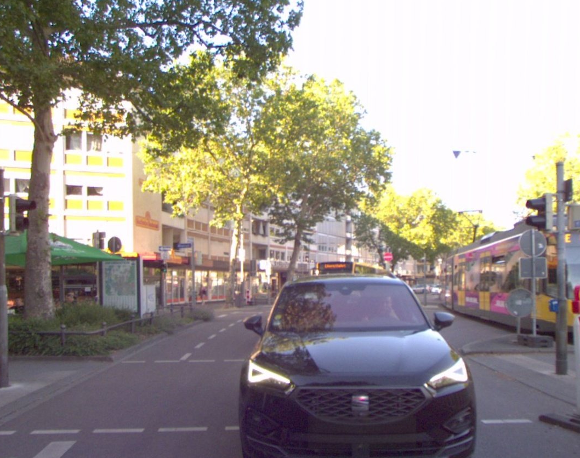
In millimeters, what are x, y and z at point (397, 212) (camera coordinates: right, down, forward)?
(15616, -2172, 74545)

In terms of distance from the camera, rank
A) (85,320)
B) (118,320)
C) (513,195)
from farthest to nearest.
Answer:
(513,195) → (118,320) → (85,320)

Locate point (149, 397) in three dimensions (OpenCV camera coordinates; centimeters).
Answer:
(-213, 253, 721)

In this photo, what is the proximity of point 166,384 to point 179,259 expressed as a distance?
2615 centimetres

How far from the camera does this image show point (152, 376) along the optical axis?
8.83 m

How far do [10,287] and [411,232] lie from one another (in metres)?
52.7

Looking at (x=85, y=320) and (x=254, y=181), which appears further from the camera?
(x=254, y=181)

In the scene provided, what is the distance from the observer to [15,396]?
711 centimetres

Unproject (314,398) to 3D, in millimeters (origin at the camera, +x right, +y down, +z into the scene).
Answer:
(170, 1177, 3351)

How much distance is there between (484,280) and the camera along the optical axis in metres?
18.1

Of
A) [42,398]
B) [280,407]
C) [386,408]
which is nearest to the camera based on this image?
[386,408]

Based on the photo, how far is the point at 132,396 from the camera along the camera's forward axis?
728cm

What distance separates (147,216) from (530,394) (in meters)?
30.6

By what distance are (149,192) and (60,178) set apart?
589 centimetres

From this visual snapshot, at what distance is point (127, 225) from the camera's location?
32218 mm

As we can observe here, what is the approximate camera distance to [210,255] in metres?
45.6

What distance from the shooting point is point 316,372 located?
11.5 feet

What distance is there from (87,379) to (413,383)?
6958 millimetres

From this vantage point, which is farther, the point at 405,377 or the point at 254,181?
the point at 254,181

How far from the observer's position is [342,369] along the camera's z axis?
3.76 metres

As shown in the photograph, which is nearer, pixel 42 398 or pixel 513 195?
pixel 42 398

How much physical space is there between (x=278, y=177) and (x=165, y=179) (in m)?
7.98

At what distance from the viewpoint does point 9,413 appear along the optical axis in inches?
250
